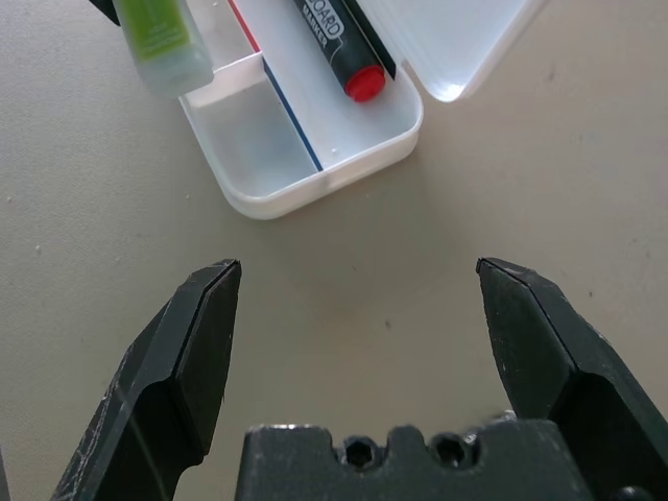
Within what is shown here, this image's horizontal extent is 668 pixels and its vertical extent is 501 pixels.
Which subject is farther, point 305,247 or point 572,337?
point 305,247

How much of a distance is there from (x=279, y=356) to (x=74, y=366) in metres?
0.08

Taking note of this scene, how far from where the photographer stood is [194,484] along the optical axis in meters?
0.14

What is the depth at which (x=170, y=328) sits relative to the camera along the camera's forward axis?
0.09 m

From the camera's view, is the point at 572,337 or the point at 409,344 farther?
the point at 409,344

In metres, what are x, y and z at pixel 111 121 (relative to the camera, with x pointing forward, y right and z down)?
(0.184, -0.098, -0.058)

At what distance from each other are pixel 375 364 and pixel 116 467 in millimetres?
104

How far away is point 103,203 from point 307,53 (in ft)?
0.36

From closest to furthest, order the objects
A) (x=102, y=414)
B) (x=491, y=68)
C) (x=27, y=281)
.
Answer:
(x=102, y=414), (x=491, y=68), (x=27, y=281)

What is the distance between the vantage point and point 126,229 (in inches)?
6.72

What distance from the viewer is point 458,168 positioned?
0.572 feet

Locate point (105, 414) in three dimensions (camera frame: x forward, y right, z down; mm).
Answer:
(69, -38, 28)

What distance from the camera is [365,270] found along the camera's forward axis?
6.46 inches

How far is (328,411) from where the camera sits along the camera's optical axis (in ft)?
0.49

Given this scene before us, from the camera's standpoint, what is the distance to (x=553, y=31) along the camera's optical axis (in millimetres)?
191

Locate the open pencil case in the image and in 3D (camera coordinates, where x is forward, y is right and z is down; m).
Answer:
(314, 187), at (0.161, -0.005, -0.025)

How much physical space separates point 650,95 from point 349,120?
13.6cm

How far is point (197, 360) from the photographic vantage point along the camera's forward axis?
0.09 m
